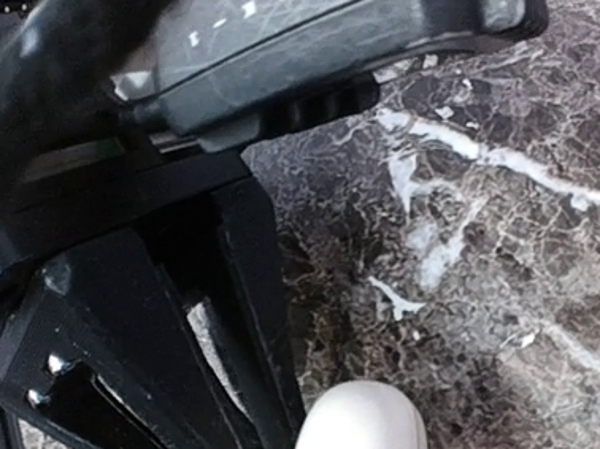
the point at (521, 318)-the point at (76, 267) closer to camera: point at (76, 267)
the point at (199, 34)-the point at (246, 318) closer to camera: point at (199, 34)
the point at (245, 102)-the point at (181, 443) closer to camera: point at (245, 102)
camera depth of the point at (550, 251) (cm): 12.0
3D dist the point at (246, 318) to the point at (521, 318) (cm): 6.3
